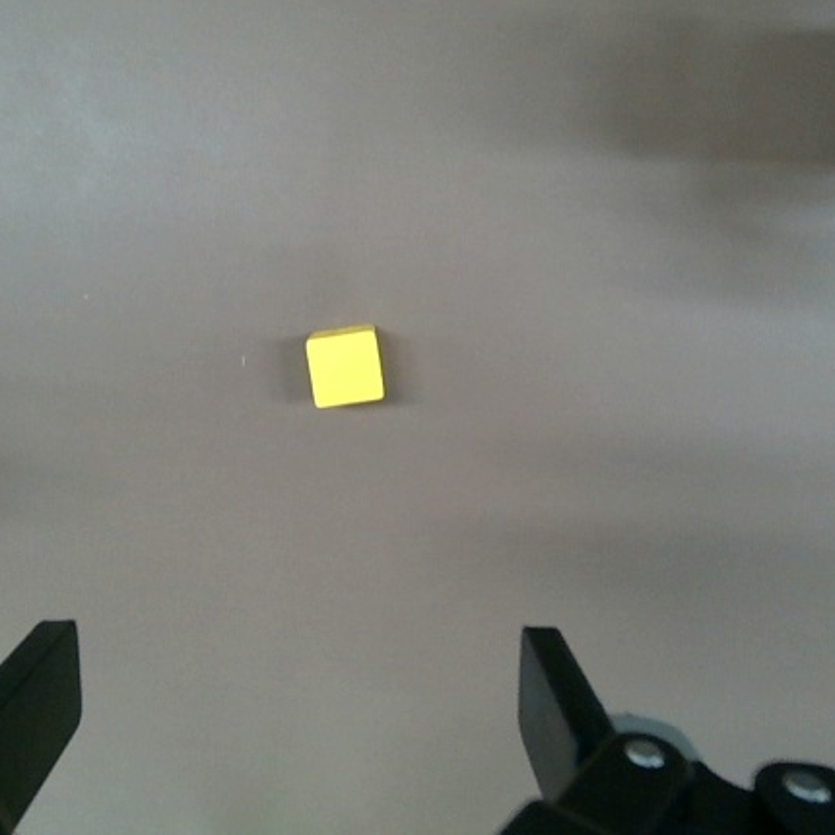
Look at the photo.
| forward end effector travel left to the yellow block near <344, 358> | 36.7cm |
